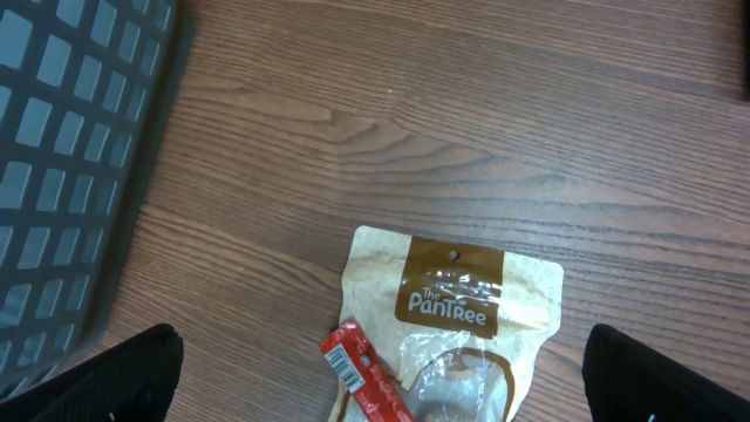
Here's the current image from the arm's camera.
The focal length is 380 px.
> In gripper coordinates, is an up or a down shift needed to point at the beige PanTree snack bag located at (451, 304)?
Down
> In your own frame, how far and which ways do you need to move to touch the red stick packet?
Left: 2.1 cm / down: 14.1 cm / forward: 13.5 cm
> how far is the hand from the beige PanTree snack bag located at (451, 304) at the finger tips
19.1 cm
